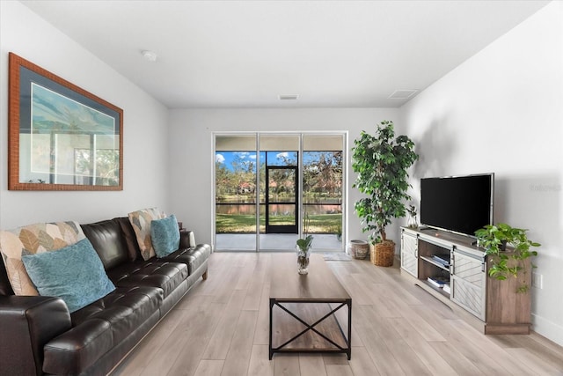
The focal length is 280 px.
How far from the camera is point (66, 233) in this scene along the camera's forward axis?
2.18 m

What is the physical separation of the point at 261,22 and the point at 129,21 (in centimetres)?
121

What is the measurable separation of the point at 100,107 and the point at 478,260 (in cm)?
431

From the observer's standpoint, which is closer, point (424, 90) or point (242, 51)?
point (242, 51)

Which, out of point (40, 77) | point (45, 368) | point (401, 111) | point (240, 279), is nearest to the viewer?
point (45, 368)

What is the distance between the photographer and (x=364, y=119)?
17.1 ft

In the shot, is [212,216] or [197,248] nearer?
[197,248]

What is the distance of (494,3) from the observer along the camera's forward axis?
2.29m

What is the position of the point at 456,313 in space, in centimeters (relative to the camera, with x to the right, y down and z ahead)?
(175, 126, 278)

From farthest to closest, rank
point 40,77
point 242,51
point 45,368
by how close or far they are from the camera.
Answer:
point 242,51 → point 40,77 → point 45,368

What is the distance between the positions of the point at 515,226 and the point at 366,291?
1676 millimetres

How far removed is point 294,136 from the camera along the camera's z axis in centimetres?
535

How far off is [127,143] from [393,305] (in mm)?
4002

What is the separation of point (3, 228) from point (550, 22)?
15.5 feet

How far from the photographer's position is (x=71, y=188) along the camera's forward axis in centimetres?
284

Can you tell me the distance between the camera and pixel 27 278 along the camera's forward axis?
1.77m

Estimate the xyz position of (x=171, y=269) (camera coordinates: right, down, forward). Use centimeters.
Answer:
(-109, 81, 273)

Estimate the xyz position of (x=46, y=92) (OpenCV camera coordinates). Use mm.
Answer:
(-2142, -873, 2525)

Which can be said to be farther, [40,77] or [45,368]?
[40,77]

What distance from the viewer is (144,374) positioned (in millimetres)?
1874

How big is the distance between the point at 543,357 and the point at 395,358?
3.69ft

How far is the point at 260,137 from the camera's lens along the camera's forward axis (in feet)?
17.6

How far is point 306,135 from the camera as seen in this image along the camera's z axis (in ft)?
17.5
